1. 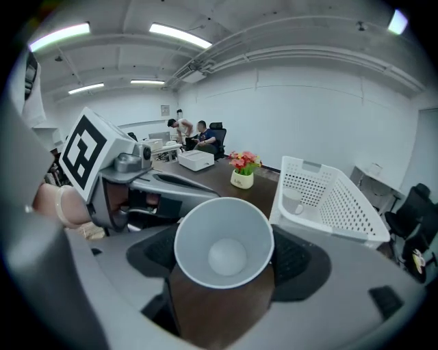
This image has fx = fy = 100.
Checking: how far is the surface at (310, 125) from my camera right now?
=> 1.67 metres.
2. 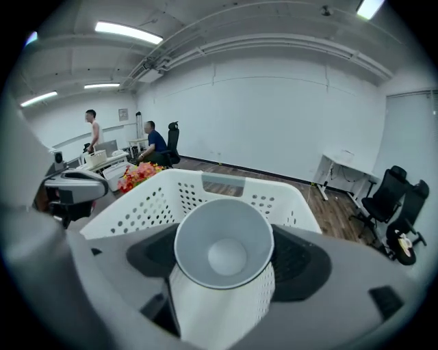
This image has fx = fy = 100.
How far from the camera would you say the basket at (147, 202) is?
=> 0.16 metres.
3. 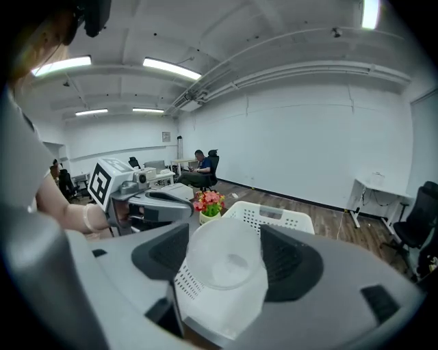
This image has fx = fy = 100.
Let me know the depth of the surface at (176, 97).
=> 3.49 metres.
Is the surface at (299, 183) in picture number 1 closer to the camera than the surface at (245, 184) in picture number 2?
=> No.
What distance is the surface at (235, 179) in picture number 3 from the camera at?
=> 3.23 metres.
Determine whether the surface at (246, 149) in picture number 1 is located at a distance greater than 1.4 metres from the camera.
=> Yes.
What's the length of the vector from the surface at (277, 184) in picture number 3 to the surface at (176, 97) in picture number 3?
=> 4.90 metres.
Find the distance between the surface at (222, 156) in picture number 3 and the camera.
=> 3.42 metres.
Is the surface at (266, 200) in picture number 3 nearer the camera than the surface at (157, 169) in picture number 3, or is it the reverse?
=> The surface at (157, 169) in picture number 3.
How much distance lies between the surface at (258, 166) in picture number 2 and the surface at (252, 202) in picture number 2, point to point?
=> 2.32 metres.
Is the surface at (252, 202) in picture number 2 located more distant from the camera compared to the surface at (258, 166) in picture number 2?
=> No.
